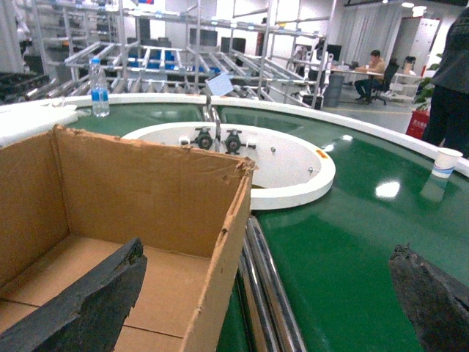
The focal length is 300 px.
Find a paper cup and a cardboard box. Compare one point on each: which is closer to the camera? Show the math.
Paper cup: pixel (447, 159), depth ≈ 93.5 cm
Cardboard box: pixel (82, 192), depth ≈ 47.1 cm
Comparison: 47.1 < 93.5
Answer: cardboard box
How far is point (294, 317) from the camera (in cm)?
42.6
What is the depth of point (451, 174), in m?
0.976
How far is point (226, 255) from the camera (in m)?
0.264
